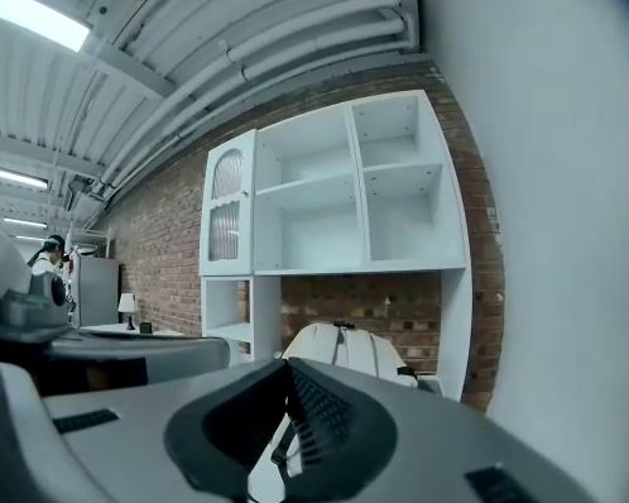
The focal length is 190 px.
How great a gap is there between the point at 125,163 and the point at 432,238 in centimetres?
285.2

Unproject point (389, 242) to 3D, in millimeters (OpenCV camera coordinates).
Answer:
(308, -41, 770)

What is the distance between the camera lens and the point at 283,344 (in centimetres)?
91.2

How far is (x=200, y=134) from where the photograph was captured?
1.437m

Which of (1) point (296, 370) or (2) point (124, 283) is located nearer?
(1) point (296, 370)

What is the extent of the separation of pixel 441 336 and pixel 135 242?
2735mm

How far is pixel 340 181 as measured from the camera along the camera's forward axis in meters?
0.656

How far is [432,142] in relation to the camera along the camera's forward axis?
0.579 metres

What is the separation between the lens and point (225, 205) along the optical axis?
75.6 centimetres

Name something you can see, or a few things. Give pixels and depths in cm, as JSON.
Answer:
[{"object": "backpack", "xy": [346, 349], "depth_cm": 49.5}]

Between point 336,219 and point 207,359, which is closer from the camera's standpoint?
point 207,359

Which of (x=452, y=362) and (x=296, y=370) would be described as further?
(x=452, y=362)

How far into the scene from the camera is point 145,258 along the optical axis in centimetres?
150.1

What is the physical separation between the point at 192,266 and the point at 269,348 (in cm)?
92.1

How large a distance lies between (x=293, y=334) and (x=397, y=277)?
0.562 m

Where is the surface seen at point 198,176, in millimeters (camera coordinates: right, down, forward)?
(-927, -635, 1354)

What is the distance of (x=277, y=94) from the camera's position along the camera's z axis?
1.185 metres

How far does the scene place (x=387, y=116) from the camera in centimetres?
69.2
